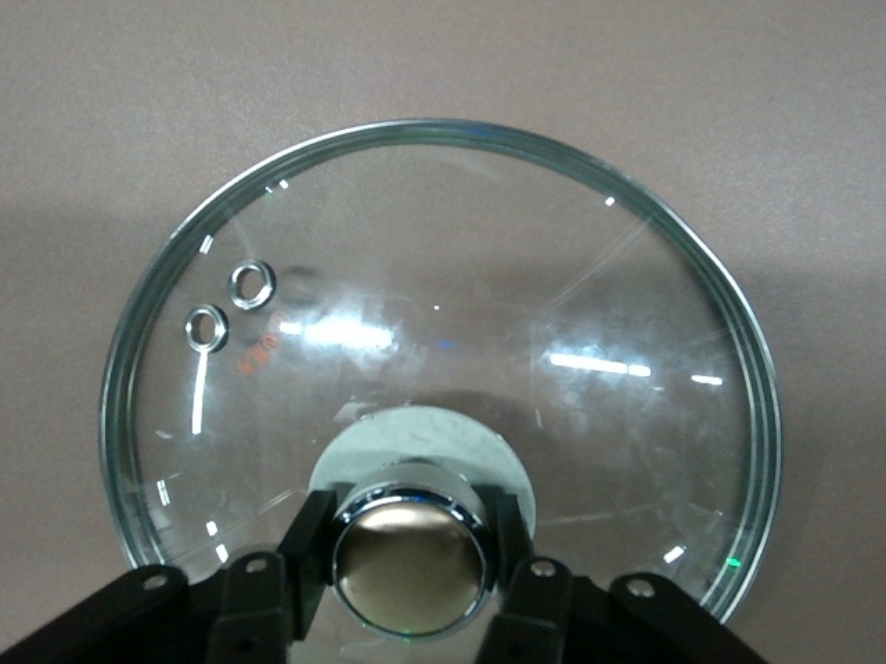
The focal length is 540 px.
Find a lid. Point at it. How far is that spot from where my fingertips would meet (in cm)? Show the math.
Where the fingertips would meet: pixel (413, 540), depth ≈ 16.4 cm
Lid: pixel (475, 270), depth ≈ 18.7 cm
Forward = object depth - fingertip depth = 18.7 - 16.4 = 2.3 cm
Right of the fingertips ≈ 2.0 cm
Down from the fingertips ≈ -8.6 cm
Distance = √(forward² + right² + down²) = √(2.3² + 2.0² + (-8.6)²) = 9.1 cm
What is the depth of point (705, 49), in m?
0.171
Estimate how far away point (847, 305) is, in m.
0.184
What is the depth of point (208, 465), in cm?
20.4
